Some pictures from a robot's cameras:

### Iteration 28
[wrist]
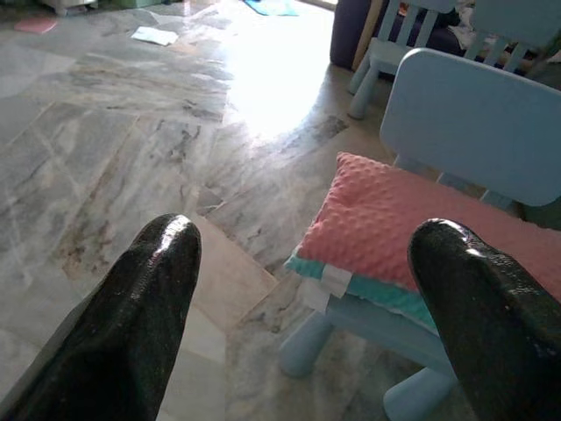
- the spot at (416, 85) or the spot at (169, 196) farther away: The spot at (169, 196).

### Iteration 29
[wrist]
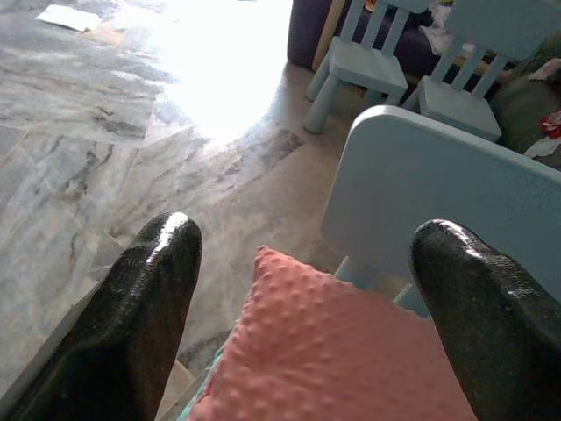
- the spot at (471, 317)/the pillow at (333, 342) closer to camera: The spot at (471, 317).

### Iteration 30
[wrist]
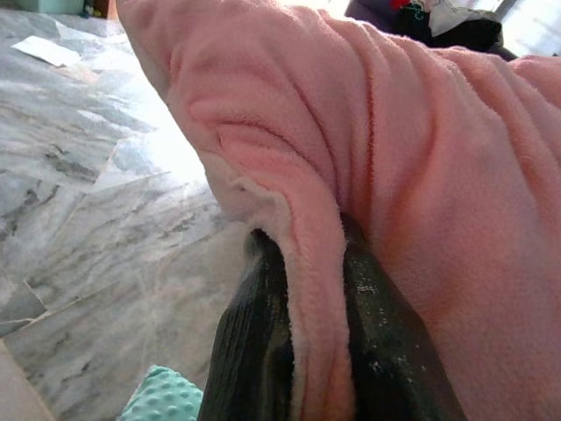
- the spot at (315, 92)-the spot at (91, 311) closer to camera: The spot at (315, 92).
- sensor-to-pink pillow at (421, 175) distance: 9.5 centimeters.
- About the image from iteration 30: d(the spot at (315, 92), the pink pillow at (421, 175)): 3.6 centimeters.
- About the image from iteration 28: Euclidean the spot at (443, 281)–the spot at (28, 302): 101.2 centimeters.
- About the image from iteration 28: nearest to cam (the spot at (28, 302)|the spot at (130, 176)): The spot at (28, 302).
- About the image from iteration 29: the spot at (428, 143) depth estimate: 34.6 centimeters.
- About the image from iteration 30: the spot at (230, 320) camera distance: 6.0 centimeters.
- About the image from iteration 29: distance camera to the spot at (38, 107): 114.2 centimeters.
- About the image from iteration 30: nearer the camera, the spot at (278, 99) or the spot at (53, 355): The spot at (278, 99).
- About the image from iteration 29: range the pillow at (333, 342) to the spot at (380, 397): 6.8 centimeters.
